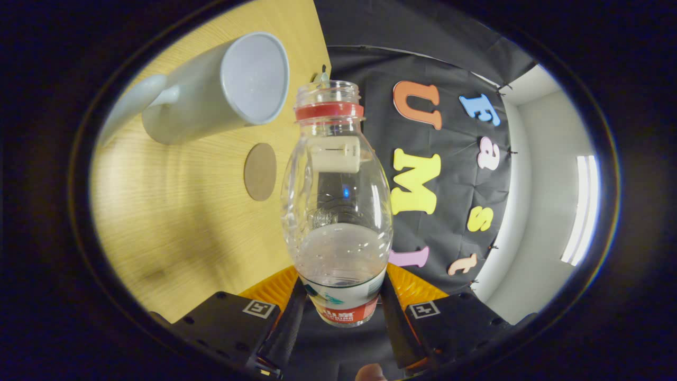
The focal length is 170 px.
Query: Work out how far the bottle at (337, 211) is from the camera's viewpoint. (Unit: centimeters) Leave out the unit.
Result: 7.7
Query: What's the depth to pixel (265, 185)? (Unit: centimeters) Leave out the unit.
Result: 25.3
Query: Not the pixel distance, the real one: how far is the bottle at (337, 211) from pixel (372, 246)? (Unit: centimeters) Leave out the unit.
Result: 2.8
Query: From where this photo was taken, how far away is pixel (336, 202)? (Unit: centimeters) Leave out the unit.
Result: 7.7
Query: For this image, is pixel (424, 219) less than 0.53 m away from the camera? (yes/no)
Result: No.
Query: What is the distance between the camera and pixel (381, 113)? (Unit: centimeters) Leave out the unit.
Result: 61.6
